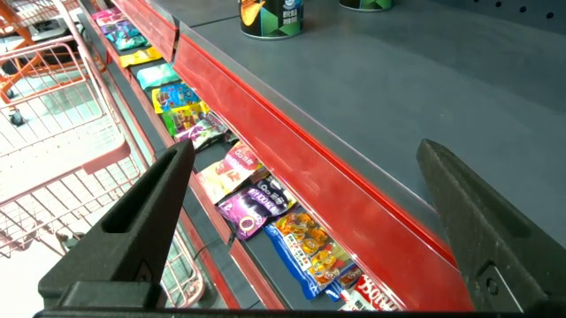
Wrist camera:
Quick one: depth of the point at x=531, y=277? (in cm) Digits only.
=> 6.7
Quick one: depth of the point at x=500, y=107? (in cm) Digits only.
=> 18.7
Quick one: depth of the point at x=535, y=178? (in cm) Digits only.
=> 14.3
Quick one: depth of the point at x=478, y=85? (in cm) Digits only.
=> 20.6
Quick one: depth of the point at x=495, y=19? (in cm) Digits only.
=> 31.7
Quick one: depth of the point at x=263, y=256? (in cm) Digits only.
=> 56.2
